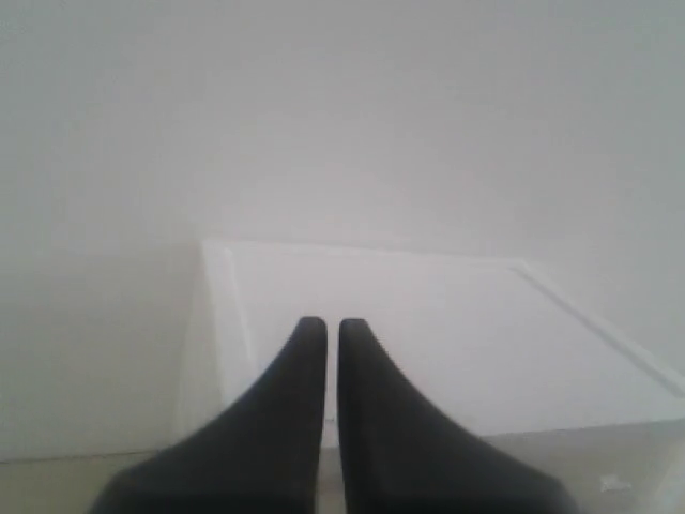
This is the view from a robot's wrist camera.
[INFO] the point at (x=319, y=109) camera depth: 18.1 inches
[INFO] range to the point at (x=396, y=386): 3.5 inches
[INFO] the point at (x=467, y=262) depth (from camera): 21.6 inches
